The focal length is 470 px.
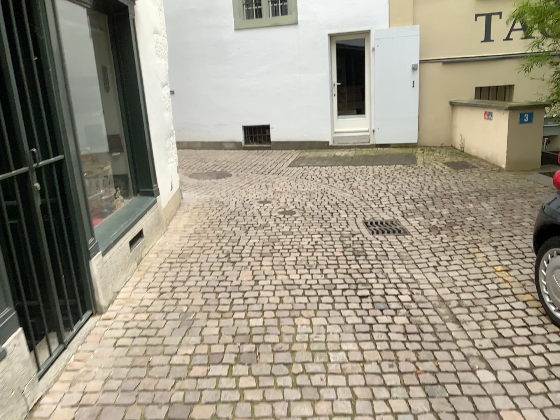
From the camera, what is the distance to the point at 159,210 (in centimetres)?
475

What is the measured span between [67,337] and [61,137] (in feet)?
3.91

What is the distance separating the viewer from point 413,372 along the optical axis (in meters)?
2.41

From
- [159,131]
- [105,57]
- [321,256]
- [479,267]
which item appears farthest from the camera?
[159,131]

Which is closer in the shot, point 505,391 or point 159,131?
point 505,391

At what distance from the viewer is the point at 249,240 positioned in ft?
15.0

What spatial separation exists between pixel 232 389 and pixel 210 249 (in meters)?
2.14

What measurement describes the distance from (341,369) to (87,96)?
3.52 metres

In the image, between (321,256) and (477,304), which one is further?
(321,256)

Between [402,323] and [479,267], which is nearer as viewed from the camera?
[402,323]

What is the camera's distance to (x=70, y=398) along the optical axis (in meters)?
2.25

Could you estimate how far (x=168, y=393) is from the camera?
2.29 m

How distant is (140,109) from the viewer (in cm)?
455

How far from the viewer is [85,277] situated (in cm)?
304

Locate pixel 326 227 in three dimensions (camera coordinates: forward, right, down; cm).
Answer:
(490, 53, 18)

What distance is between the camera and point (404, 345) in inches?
104

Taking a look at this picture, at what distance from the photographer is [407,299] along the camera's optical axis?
322 cm

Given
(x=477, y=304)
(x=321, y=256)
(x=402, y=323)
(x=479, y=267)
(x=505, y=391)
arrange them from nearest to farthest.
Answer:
(x=505, y=391)
(x=402, y=323)
(x=477, y=304)
(x=479, y=267)
(x=321, y=256)

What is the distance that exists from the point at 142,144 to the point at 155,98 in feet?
1.63

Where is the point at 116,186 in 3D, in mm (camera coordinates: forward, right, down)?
(4695, -1601, -244)

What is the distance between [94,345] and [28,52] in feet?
5.54

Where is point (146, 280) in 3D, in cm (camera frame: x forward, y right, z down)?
(367, -101, 55)

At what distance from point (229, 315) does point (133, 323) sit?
613 millimetres
